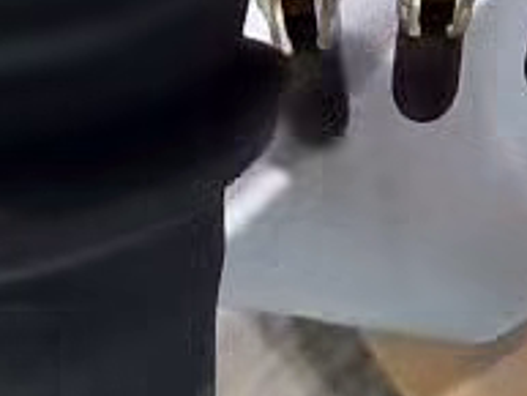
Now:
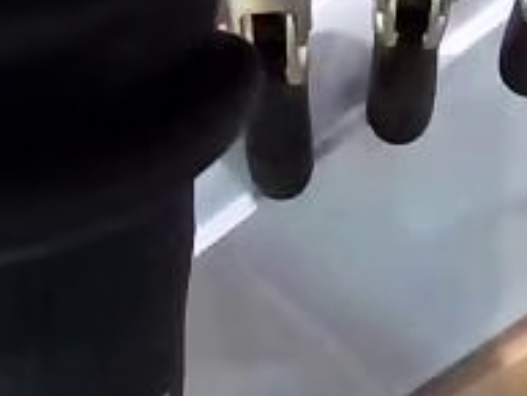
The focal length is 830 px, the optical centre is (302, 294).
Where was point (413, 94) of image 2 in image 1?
on the gripper
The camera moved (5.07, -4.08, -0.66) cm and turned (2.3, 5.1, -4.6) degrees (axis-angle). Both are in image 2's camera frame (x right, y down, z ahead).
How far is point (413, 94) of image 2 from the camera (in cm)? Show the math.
In image 1: it moves with the camera, so can't triangulate
Estimated depth ≈ 15.1 cm
